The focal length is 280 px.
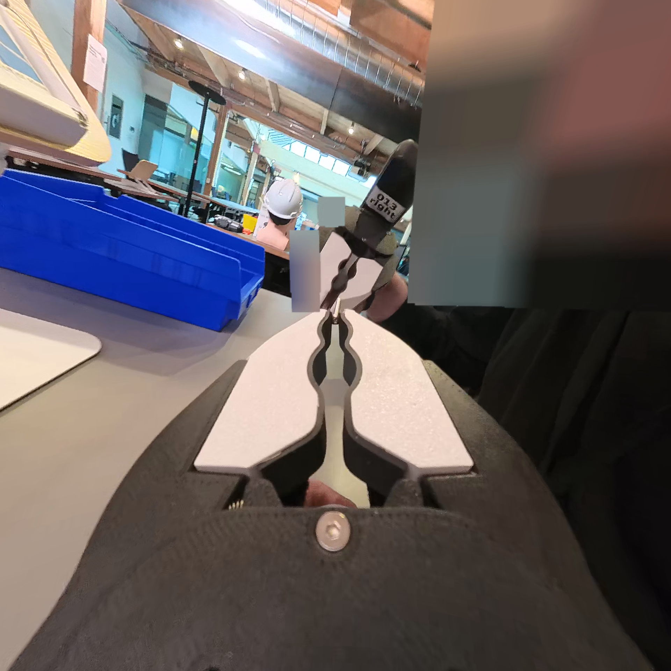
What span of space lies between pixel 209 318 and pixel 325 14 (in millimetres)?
4035

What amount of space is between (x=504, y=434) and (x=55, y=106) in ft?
0.95

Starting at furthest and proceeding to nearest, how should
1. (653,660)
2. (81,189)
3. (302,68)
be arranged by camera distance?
1. (302,68)
2. (81,189)
3. (653,660)

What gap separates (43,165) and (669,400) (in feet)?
9.53

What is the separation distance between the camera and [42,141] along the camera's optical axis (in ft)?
0.61

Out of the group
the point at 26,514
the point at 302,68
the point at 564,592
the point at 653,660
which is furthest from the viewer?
the point at 302,68

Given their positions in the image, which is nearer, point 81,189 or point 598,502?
point 598,502

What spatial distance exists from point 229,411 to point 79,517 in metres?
0.14

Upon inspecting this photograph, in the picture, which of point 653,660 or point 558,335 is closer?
point 653,660

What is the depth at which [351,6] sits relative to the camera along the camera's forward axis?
9.268 ft

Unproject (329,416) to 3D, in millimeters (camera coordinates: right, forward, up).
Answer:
(-6, 295, -84)

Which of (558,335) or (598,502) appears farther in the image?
(558,335)

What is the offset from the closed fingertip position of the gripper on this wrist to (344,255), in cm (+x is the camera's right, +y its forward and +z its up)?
(0.9, 13.3, 6.8)

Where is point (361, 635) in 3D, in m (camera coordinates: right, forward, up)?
(0.004, 0.039, -0.041)

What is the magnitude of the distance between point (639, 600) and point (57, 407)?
15.78 inches

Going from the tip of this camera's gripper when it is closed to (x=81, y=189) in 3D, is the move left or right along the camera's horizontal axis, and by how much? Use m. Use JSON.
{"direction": "left", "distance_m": 0.385}

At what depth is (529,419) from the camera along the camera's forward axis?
0.954ft

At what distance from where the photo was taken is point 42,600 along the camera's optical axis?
111 millimetres

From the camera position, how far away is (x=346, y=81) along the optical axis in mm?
3555

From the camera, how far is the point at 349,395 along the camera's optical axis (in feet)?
0.27

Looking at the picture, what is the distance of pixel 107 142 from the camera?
0.838 feet

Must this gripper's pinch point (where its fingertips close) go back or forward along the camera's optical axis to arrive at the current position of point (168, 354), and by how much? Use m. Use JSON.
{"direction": "forward", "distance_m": 0.147}

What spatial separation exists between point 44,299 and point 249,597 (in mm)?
398

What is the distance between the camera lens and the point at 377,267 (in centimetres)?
28.9

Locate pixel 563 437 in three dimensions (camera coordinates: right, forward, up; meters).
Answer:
(0.198, 0.245, -0.089)

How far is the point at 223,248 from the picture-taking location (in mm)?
512

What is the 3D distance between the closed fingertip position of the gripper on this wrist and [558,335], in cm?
29.6
